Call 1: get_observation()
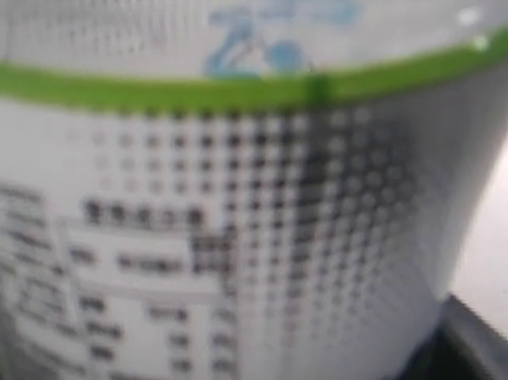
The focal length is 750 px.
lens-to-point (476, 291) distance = 22 cm.
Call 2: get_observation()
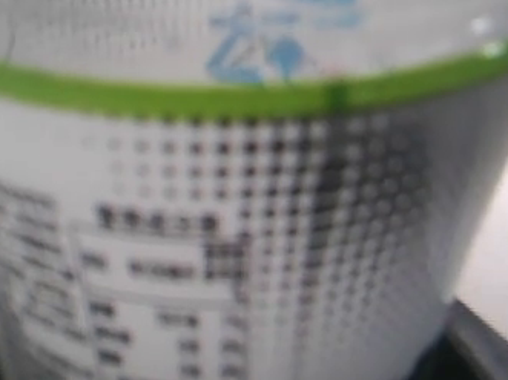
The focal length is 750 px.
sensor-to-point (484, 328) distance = 10 cm.
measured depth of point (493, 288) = 22 cm.
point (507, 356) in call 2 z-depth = 9 cm.
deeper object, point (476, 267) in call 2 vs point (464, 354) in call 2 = Point (476, 267) in call 2.
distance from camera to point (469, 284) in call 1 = 22 cm.
